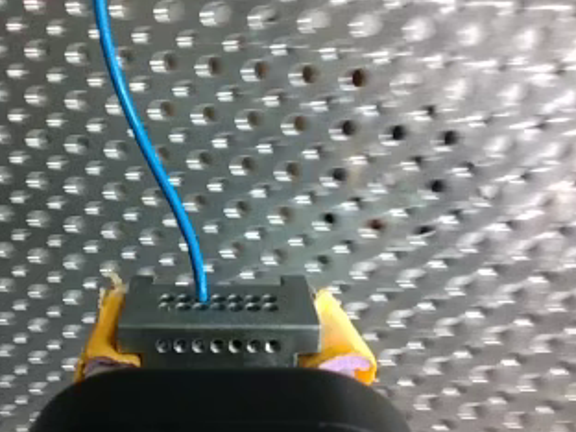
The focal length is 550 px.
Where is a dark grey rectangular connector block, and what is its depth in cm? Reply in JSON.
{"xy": [248, 329], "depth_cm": 10.9}
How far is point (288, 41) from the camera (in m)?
0.225
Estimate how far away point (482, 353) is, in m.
0.247
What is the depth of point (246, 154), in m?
0.243
